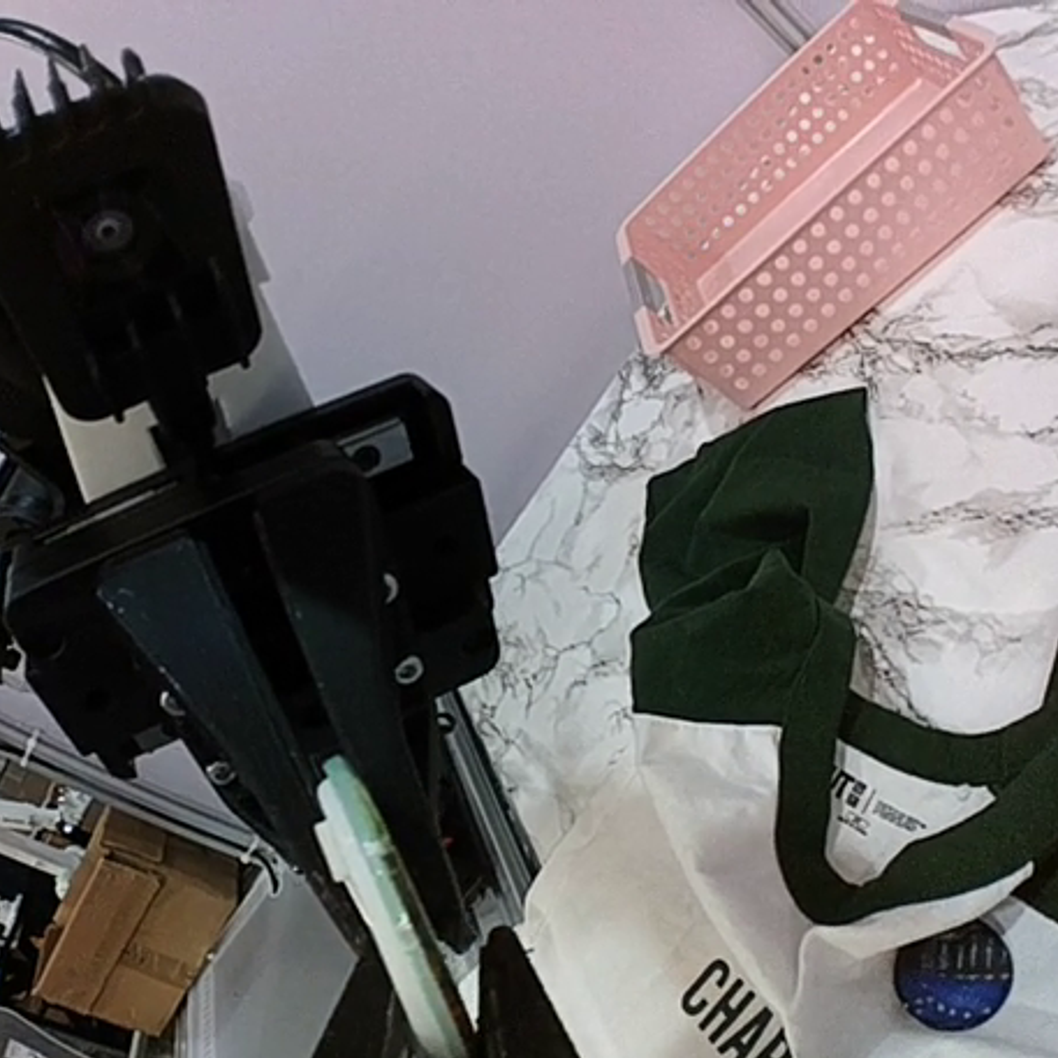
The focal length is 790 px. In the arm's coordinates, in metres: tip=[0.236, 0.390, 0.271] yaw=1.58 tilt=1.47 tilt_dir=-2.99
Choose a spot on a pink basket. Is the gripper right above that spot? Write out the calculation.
Pink basket: at (790, 248)
Spot straight below the gripper: (988, 1049)
Offset right in the picture ≈ 0.130 m, ignoring height (the point only appears left of the landing spot because of the viewpoint)
Offset up in the picture ≈ 0.373 m
Picture right, in the arm's axes = (cos(yaw), sin(yaw)) = (cos(1.58), sin(1.58)) = (-0.009, 1.000)
Picture up, in the arm's axes = (-sin(yaw), cos(yaw)) = (-1.000, -0.009)
Move = offset right × picture right + offset up × picture up = 0.130 × (-0.009, 1.000) + 0.373 × (-1.000, -0.009) = (-0.374, 0.127) m
New position = tip + move = (0.236, 0.390) + (-0.374, 0.127) = (-0.138, 0.517) m
Distance to move = √((-0.374)² + 0.127²) = 0.395 m
Lined up (within 0.02 m)? 0.395 ≥ 0.02, so no
